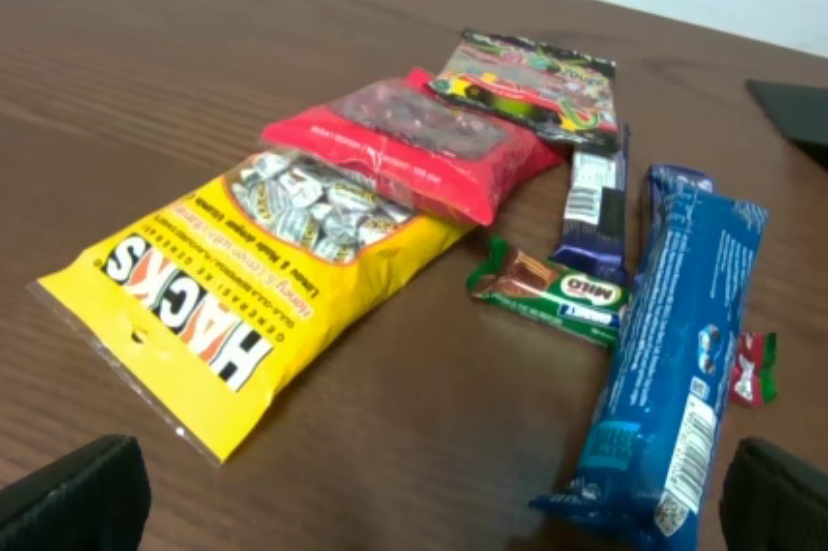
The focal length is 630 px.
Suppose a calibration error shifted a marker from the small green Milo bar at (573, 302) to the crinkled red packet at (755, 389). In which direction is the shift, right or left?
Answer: Right
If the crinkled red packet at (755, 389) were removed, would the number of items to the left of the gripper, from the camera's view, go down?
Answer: No
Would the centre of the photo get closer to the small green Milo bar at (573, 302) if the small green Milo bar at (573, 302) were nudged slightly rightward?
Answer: No
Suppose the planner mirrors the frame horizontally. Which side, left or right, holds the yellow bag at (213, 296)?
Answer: Right
